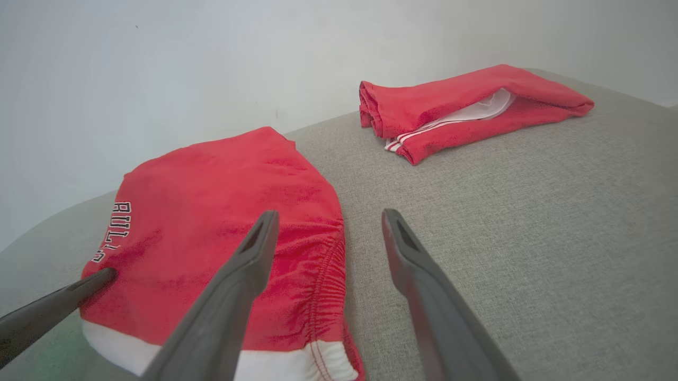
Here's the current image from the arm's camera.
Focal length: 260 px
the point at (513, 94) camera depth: 9.9 in
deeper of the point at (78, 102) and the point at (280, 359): the point at (78, 102)
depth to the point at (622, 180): 7.0 in
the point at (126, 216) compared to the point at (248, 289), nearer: the point at (248, 289)
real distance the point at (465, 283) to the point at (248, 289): 5.2 in
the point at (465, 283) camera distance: 6.2 in
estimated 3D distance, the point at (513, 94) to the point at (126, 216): 15.2 in
